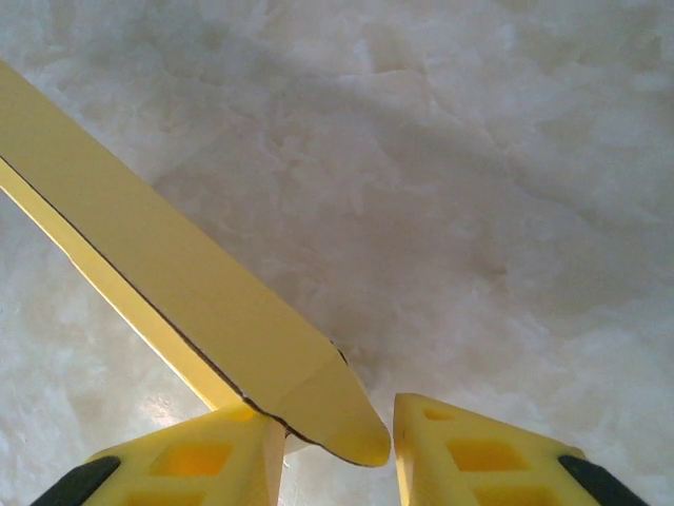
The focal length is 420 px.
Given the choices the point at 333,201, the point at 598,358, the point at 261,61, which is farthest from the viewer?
the point at 261,61

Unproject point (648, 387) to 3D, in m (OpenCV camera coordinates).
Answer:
(0.146, 0.061, 0.193)

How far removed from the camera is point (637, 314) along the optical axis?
19.9 cm

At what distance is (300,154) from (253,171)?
0.033 m

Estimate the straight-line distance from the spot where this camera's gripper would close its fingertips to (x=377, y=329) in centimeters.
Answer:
13.7

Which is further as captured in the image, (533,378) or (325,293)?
(325,293)

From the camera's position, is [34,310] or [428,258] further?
[34,310]

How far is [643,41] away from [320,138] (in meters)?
0.185

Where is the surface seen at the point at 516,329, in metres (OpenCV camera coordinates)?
(0.092, 0.037, 0.211)

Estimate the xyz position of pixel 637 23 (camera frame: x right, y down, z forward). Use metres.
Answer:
(0.164, -0.128, 0.224)

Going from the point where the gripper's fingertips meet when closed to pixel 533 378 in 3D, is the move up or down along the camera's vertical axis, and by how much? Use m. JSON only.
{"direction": "down", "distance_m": 0.025}

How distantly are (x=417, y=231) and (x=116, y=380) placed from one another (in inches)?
8.24

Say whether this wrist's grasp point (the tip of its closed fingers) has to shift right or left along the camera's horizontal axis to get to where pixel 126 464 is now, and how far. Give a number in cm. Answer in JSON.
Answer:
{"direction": "left", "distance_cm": 3.3}

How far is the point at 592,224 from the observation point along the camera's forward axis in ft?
0.694

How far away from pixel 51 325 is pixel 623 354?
0.345m

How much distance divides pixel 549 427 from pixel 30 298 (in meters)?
0.337

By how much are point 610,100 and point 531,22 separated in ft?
0.214

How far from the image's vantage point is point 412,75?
9.89 inches

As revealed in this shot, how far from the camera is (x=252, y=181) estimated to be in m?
0.264

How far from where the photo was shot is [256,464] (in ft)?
0.216

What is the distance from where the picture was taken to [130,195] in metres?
0.127

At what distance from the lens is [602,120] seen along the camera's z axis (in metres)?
0.219

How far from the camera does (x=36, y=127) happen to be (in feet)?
0.449

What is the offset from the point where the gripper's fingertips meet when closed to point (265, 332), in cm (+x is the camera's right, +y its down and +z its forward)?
(-1.9, -1.6, 1.1)

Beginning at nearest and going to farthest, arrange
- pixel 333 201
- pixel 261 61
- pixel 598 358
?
pixel 598 358, pixel 333 201, pixel 261 61

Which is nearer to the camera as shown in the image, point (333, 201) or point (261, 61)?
point (333, 201)

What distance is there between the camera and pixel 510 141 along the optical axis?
229 millimetres
